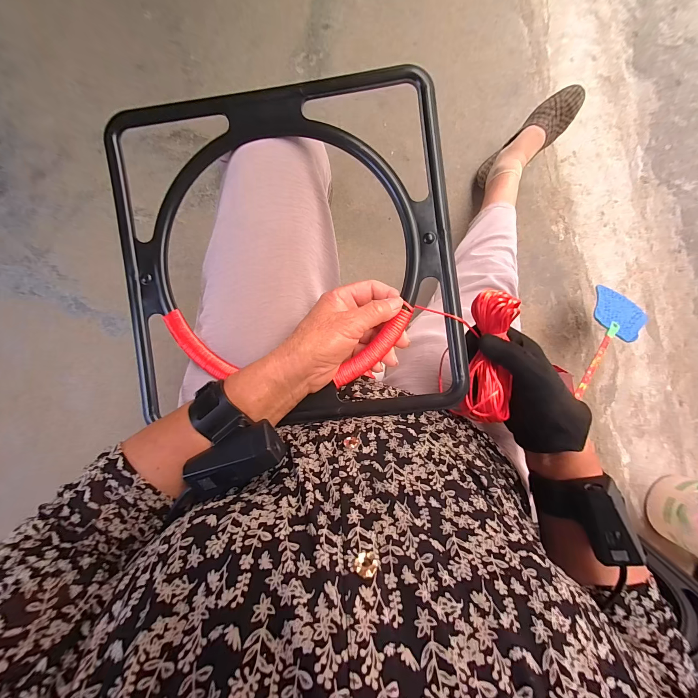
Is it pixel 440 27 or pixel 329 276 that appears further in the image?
pixel 440 27

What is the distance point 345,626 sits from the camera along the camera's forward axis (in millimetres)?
135

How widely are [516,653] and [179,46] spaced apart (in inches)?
55.39

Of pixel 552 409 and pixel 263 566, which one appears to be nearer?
pixel 263 566

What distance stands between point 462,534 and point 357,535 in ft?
0.220

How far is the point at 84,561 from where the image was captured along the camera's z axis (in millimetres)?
198

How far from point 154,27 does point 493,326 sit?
1.319 m

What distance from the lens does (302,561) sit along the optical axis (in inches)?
6.19

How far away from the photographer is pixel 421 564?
16.4 centimetres

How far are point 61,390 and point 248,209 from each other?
39.28 inches

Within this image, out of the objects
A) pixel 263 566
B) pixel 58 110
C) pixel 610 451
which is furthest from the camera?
pixel 58 110

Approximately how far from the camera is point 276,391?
25.5 cm

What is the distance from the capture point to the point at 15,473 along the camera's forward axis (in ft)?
3.026

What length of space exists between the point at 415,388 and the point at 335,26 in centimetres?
112.1

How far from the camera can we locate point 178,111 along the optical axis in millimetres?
295

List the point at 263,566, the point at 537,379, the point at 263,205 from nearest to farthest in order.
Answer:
1. the point at 263,566
2. the point at 537,379
3. the point at 263,205

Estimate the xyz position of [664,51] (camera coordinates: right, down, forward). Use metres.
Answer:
(0.949, -0.894, 0.892)

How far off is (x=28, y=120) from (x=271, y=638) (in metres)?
1.513

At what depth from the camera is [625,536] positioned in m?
0.238

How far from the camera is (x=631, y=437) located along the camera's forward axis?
786 millimetres

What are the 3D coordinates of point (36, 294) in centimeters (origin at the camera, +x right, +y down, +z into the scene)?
(-96.0, -16.7, 91.2)

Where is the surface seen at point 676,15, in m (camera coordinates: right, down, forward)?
(0.988, -1.007, 0.896)

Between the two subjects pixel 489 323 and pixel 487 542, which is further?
pixel 489 323
